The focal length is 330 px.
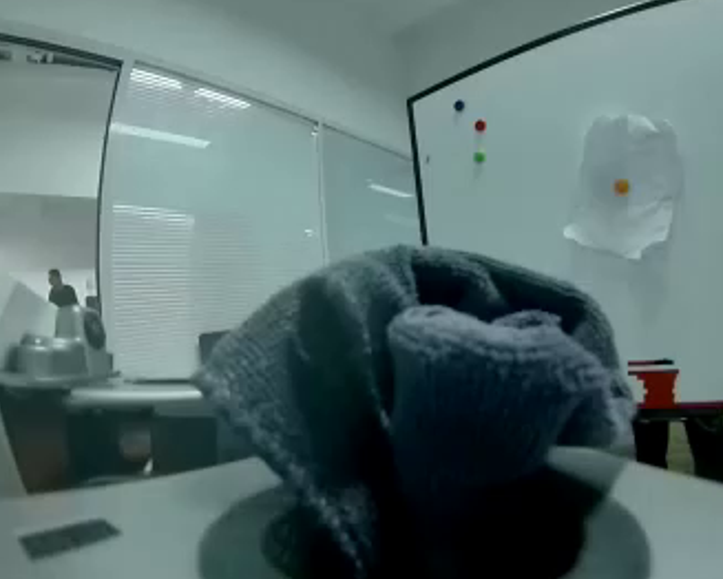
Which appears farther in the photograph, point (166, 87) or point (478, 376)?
point (166, 87)

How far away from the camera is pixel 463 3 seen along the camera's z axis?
2444 mm

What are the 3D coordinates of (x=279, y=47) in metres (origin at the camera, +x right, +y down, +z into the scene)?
(-0.643, -1.688, 2.054)

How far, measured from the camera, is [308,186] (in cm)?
227.2

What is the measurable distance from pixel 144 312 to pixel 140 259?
0.253m

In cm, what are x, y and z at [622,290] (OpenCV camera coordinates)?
(52.4, 0.9, 55.1)

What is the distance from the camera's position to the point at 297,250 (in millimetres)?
2198

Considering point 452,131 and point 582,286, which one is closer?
point 582,286

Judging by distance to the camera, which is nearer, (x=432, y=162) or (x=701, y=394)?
(x=701, y=394)

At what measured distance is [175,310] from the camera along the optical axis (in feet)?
5.410

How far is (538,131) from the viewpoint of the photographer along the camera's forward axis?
653 mm

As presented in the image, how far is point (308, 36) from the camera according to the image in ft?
7.262

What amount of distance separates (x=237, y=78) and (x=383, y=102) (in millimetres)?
1456

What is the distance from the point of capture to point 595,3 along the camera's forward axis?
167.3 centimetres

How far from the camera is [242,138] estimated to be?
192.0cm

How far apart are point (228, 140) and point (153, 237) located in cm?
71.6

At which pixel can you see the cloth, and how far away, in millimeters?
[436,363], 66 millimeters

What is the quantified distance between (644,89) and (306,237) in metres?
2.026
